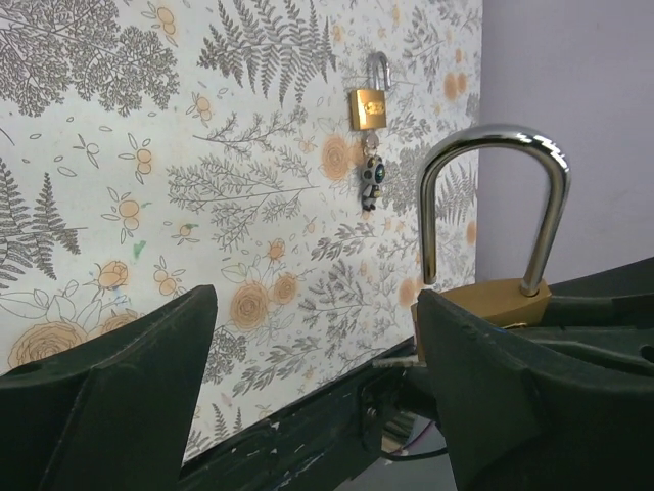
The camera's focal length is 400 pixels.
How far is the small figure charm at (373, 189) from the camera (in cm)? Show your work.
Physical size ~ 6.1 cm
Edge pixels: (373, 155), (373, 210)
Size in the image = 210 - 155 = 55 px
Distance from the camera = focal length * physical size / size in the image = 400 * 6.1 / 55 = 44.4 cm
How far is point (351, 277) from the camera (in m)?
0.442
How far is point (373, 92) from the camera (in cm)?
41.9
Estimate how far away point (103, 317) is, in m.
0.255
